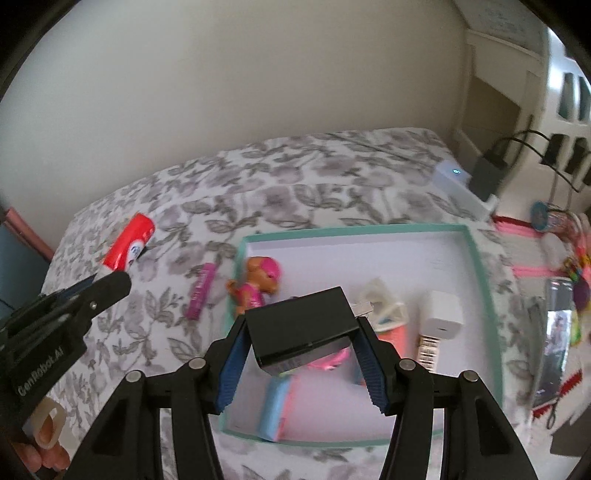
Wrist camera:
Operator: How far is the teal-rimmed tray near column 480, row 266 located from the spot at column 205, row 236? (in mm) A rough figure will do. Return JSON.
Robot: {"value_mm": 387}
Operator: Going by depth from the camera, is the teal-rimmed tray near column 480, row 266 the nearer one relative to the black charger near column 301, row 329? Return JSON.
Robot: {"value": false}
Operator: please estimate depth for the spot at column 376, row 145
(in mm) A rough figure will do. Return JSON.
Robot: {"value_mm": 383}
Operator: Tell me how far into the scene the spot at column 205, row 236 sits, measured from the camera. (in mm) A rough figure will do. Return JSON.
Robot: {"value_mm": 337}
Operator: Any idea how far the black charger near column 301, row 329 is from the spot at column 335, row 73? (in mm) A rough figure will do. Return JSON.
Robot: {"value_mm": 487}
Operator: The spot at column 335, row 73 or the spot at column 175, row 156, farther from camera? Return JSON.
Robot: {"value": "spot at column 175, row 156"}
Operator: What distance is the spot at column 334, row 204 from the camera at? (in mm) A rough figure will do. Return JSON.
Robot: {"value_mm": 322}
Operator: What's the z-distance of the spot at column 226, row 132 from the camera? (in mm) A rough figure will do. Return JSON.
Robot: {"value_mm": 458}
